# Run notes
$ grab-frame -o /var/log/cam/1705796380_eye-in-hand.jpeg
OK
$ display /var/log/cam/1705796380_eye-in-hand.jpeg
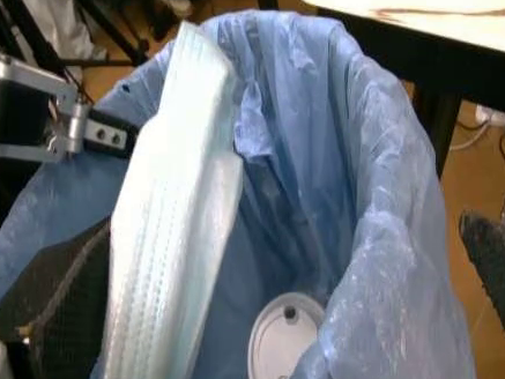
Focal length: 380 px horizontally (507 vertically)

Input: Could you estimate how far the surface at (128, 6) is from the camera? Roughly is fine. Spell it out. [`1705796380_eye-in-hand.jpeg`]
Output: two hundred fourteen centimetres
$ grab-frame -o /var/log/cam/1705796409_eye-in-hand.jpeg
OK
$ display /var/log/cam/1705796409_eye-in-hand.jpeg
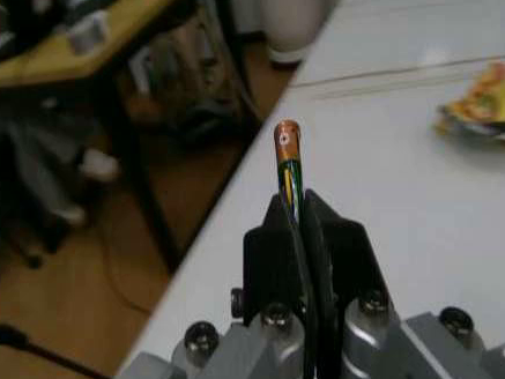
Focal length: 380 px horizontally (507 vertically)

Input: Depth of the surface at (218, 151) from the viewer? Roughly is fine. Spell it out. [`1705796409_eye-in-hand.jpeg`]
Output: two hundred four centimetres
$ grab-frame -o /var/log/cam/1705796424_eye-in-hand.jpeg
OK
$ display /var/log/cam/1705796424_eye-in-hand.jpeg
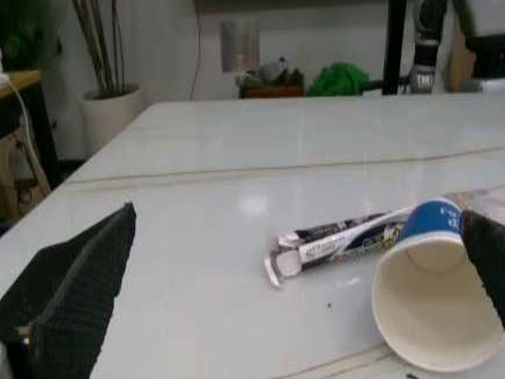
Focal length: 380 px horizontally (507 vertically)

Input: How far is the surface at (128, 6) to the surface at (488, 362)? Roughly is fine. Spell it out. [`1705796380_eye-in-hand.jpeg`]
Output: two hundred ten centimetres
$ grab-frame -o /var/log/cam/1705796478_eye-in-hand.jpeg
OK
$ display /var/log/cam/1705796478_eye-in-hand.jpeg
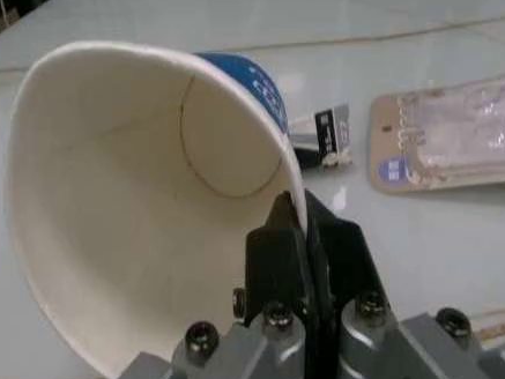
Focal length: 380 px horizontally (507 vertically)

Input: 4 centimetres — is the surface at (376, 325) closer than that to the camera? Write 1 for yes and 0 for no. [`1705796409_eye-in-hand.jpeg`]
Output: 0
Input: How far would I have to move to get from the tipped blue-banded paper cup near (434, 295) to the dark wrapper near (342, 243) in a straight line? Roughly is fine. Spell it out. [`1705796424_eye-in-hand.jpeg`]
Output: eleven centimetres
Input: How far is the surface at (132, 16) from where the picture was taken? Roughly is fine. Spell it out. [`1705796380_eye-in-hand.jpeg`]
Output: two hundred ten centimetres
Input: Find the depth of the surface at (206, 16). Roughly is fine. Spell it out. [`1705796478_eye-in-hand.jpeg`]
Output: fifty centimetres
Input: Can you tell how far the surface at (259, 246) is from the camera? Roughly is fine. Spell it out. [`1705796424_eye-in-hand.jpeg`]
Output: forty-two centimetres
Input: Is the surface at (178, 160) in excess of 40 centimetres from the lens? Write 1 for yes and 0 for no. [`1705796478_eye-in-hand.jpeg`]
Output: 0
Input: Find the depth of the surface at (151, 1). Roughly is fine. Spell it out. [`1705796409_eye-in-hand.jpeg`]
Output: one hundred twenty-six centimetres
